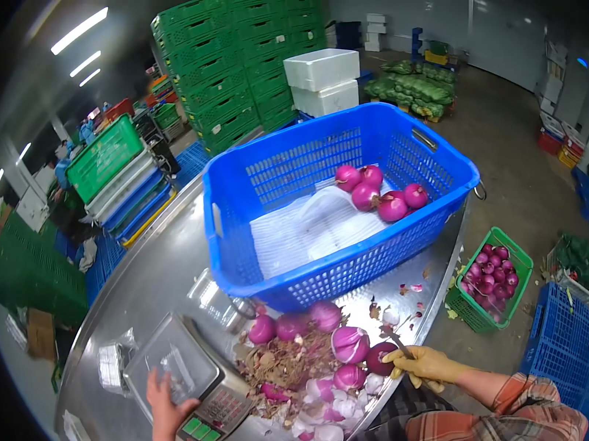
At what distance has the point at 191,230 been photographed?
2.805ft

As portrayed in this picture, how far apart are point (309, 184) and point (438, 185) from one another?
0.418 metres

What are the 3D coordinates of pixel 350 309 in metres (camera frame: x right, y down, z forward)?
(0.146, 0.239, 0.556)

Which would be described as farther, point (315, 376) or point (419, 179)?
point (419, 179)

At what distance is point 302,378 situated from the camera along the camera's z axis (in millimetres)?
426

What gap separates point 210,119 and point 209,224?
1.773 meters

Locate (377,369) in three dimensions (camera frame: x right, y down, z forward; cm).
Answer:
(18.0, 34.6, 41.1)

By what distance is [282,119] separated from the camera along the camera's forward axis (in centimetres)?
241.8

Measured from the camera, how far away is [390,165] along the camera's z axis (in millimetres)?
719

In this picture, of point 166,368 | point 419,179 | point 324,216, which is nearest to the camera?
point 166,368

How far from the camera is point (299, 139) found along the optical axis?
632mm

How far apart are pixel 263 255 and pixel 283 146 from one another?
0.331m

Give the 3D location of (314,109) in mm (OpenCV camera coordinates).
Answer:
(170, -1103, 2046)

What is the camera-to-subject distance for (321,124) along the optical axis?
61.5cm

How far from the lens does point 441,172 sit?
0.495m

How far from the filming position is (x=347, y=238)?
2.201 ft

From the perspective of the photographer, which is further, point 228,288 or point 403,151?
point 403,151

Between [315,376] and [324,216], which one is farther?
[324,216]

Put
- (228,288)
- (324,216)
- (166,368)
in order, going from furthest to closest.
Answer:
(324,216) → (166,368) → (228,288)

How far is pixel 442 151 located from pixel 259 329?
0.645 m

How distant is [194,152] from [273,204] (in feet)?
7.593

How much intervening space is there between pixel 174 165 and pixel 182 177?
0.794 feet

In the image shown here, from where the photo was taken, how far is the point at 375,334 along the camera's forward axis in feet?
1.617
